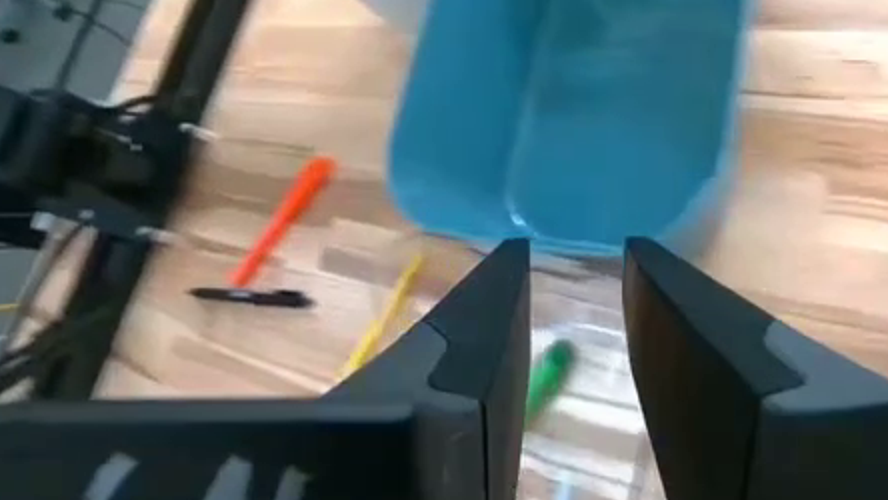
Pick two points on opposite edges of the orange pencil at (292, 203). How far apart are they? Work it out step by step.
True size ≈ 13.8 cm
Edge pixels: (233, 282), (327, 158)
Apparent size = √((327 - 233)² + (282 - 158)²) = 156 px
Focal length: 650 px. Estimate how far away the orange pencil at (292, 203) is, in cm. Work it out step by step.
Depth = focal length × true size / apparent size = 650 × 13.8 / 156 = 57.5 cm
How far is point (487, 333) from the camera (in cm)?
7.1
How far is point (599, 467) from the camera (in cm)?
38.7
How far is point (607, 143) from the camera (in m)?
0.455
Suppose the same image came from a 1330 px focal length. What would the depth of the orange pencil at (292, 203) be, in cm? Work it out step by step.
Depth = focal length × true size / apparent size = 1330 × 13.8 / 156 = 117.7 cm
